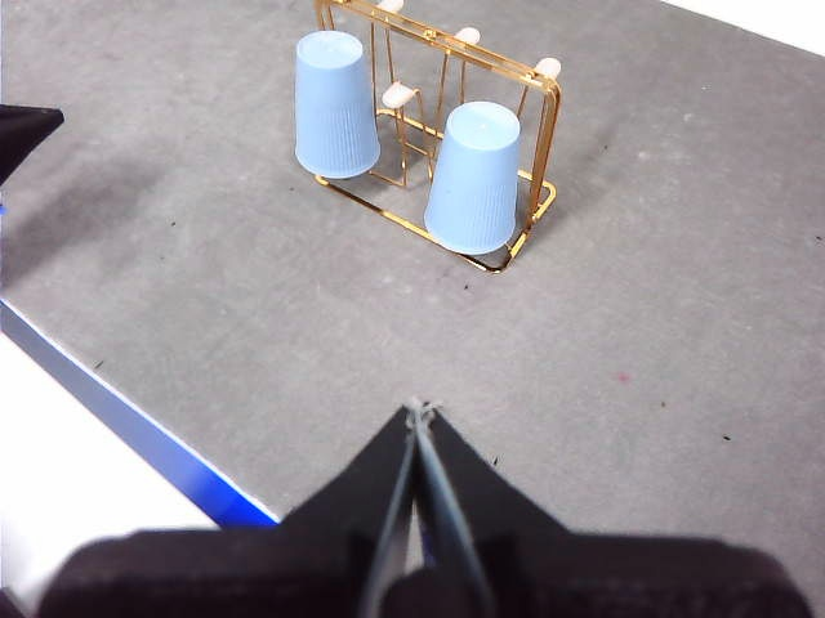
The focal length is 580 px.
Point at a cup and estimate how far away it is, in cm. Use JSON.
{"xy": [337, 135], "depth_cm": 49.4}
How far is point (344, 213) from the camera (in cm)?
58.5
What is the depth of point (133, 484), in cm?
45.0
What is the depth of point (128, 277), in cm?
54.6
